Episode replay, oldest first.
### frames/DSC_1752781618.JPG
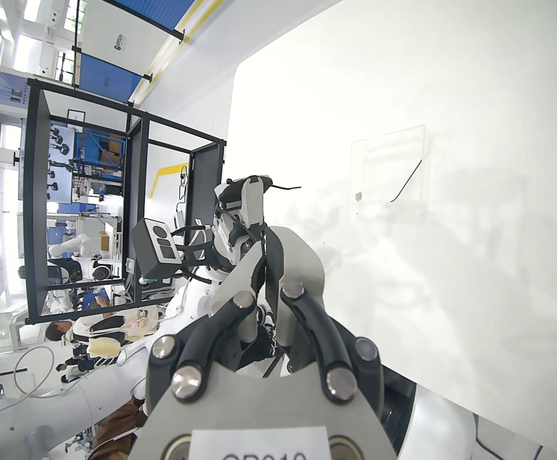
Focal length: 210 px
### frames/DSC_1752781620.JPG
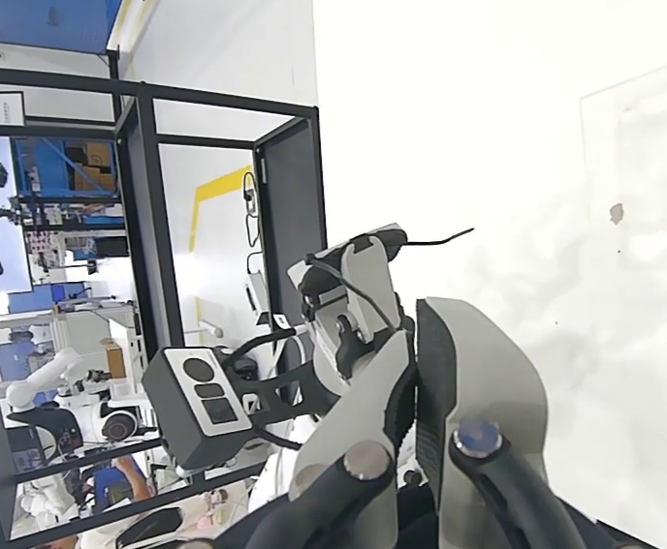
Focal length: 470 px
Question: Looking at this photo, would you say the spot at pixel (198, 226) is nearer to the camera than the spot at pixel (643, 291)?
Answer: No

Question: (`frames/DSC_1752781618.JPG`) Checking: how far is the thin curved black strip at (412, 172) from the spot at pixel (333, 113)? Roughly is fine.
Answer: My estimate is 18 centimeters.

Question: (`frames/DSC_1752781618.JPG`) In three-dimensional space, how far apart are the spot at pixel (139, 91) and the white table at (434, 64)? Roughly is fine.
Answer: I'd say 599 centimeters.

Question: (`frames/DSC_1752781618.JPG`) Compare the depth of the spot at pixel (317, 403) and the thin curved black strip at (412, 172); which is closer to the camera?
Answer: It's the spot at pixel (317, 403).

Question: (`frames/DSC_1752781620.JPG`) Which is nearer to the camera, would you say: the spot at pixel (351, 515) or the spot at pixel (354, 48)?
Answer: The spot at pixel (351, 515) is nearer.

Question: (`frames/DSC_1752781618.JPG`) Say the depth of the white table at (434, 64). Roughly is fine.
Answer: The white table at (434, 64) sits about 26 centimeters away.

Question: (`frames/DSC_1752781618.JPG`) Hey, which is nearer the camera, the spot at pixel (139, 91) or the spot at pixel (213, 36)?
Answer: The spot at pixel (213, 36).

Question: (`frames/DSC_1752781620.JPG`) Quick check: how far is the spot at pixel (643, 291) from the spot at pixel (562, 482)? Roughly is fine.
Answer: Just about 18 centimeters.

